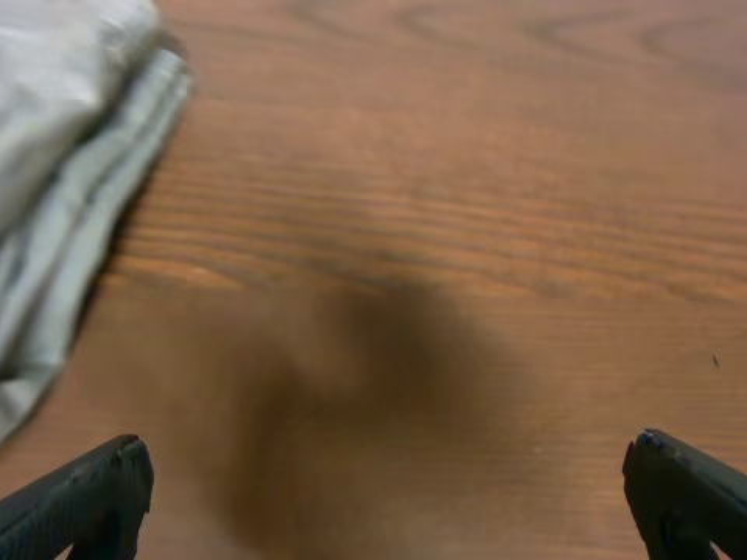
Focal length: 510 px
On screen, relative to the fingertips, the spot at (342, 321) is higher.
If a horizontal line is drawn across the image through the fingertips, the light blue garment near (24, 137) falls above it.
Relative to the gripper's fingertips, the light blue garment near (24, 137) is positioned 16.7 cm left, 3.0 cm up and 16.3 cm forward.
